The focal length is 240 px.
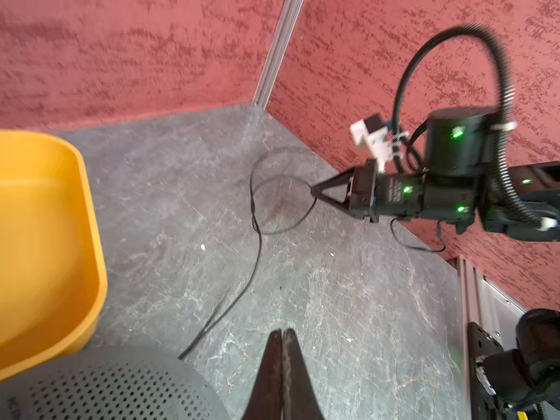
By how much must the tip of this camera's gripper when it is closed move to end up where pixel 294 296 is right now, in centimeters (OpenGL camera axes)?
(2.2, -7.1, -25.9)

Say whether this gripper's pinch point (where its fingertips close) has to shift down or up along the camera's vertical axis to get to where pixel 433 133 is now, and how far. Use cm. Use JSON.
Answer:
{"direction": "up", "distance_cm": 13.1}

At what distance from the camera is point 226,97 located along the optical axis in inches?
25.92

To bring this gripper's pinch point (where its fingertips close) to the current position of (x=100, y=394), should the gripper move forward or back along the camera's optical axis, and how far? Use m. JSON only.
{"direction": "forward", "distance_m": 0.072}

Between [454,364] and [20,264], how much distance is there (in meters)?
0.61

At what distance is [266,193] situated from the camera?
18.78 inches

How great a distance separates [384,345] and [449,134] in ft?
0.96

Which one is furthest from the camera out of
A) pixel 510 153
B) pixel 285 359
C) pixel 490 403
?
pixel 510 153

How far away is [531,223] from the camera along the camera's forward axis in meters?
0.23

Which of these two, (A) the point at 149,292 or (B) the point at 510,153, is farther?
(B) the point at 510,153

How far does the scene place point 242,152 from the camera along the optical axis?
0.53 m

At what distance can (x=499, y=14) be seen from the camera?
17.36 inches

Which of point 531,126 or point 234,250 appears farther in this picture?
point 531,126

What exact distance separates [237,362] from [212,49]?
1.853 feet

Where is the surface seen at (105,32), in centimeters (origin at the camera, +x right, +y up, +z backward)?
(-26.2, 24.9, -35.4)

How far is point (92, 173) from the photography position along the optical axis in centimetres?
34.6

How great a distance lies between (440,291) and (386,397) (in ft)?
0.97

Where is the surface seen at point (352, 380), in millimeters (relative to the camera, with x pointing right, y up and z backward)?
(95, -209, -309)

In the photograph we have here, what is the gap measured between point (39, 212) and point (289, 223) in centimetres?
34.6

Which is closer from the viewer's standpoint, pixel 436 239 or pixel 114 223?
pixel 114 223

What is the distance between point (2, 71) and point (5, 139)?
11.5cm

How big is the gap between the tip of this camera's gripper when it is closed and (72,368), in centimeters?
17.2

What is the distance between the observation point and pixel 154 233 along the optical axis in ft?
1.07

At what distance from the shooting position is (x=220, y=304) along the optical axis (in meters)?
0.30

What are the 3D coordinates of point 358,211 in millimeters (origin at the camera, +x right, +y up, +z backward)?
(105, -2, -313)

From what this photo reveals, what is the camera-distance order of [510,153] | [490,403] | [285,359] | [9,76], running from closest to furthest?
[285,359], [9,76], [490,403], [510,153]

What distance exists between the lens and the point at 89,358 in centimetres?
17.5
